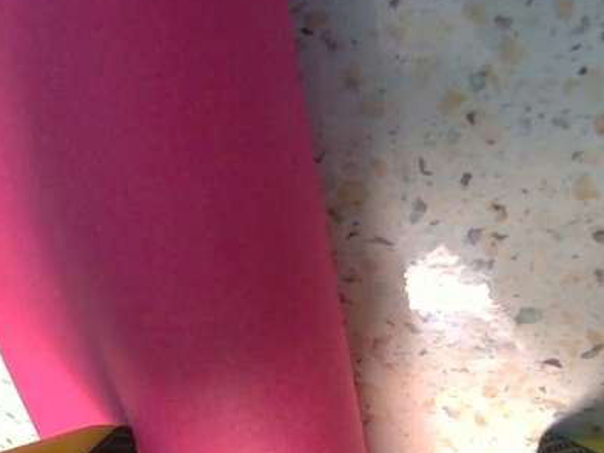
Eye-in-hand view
The distance between the camera and the spot at pixel x=253, y=416 comes out to 3.6 inches.
The photo places the spot at pixel x=248, y=439 at a depth of 3.6 inches.
The range from the camera to the spot at pixel x=501, y=429 is 3.5 inches.
The depth of the spot at pixel x=142, y=355 is 3.8 inches.
The spot at pixel x=137, y=176 is at a depth of 3.2 inches.
